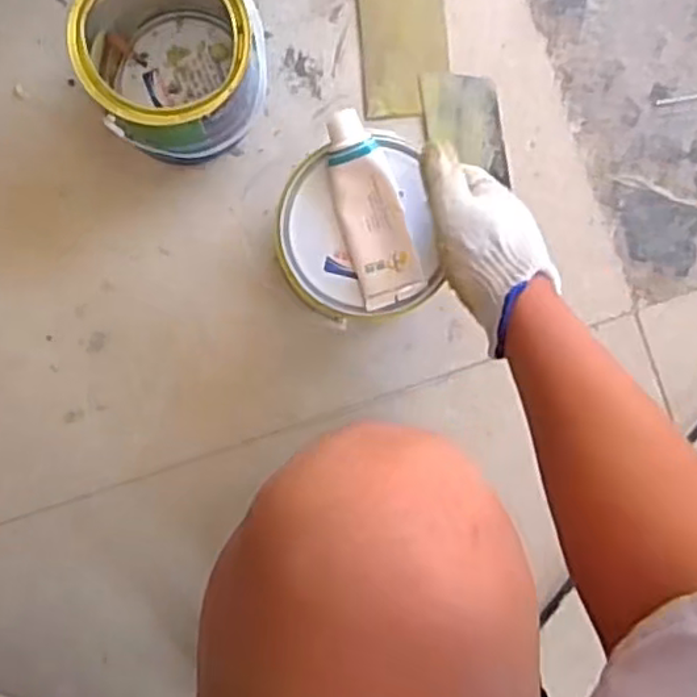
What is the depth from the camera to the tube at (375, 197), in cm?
60.9
